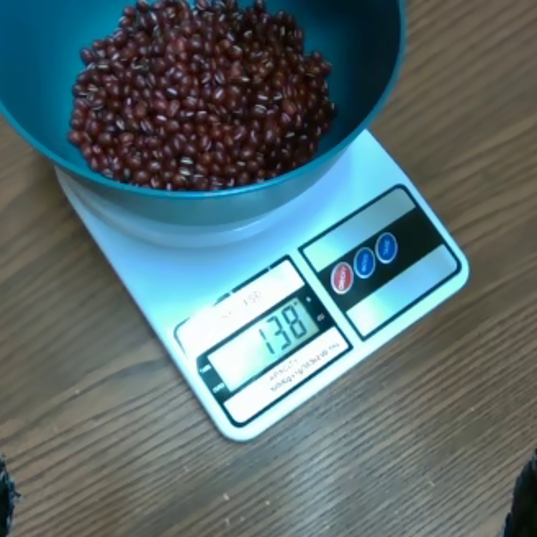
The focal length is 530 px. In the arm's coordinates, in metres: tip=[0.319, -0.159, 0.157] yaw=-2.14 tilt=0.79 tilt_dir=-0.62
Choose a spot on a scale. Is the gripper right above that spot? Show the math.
Scale: at (401, 261)
Where the gripper would land: (249, 482)
Error right in the picture ~ 0.074 m
Error up in the picture ~ 0.107 m
Picture right, in the arm's axes = (cos(yaw), sin(yaw)) = (cos(-2.14), sin(-2.14)) = (-0.539, -0.842)
Picture up, in the arm's axes = (-sin(yaw), cos(yaw)) = (0.842, -0.539)
Move = error right * picture right + error up * picture up = 0.074 * (-0.539, -0.842) + 0.107 * (0.842, -0.539) = (0.050, -0.120) m
New position = tip + move = (0.319, -0.159) + (0.050, -0.120) = (0.369, -0.279) m
Distance to move = sqrt(0.050**2 + (-0.120)**2) = 0.130 m
Lined up (within 0.02 m)? 0.130 >= 0.02, so no
